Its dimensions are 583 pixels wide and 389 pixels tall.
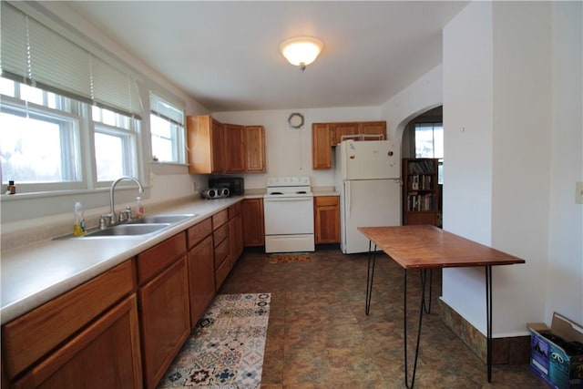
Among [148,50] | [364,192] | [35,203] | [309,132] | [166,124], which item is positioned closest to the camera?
[35,203]

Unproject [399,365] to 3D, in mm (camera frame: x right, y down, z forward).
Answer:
(682, 1082, 1647)

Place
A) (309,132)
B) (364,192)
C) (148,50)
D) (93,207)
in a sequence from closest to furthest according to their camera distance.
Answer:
(93,207)
(148,50)
(364,192)
(309,132)

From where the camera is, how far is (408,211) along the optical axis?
14.9 feet

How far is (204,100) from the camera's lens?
12.5ft

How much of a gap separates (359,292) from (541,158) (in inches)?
72.1

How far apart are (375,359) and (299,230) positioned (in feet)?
7.76

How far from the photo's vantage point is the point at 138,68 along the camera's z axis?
2404mm

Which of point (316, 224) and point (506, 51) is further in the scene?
point (316, 224)

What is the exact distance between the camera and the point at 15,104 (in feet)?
4.42

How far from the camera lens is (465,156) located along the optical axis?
5.91 feet

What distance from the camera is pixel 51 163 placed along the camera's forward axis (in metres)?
1.59

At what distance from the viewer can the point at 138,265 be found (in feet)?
4.15

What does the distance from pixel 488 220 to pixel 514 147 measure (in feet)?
1.53

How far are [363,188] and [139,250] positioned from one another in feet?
10.0

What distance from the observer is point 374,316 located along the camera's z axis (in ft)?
7.28

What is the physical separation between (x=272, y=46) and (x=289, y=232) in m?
2.55

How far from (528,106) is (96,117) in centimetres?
288

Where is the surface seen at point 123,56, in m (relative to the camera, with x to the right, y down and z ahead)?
(-1.42, -1.16, 2.20)

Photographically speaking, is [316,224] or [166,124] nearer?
[166,124]

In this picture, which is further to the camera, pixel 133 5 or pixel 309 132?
pixel 309 132

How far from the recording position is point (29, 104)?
142 centimetres

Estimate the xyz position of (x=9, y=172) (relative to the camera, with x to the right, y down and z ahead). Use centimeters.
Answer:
(-145, -11, 134)
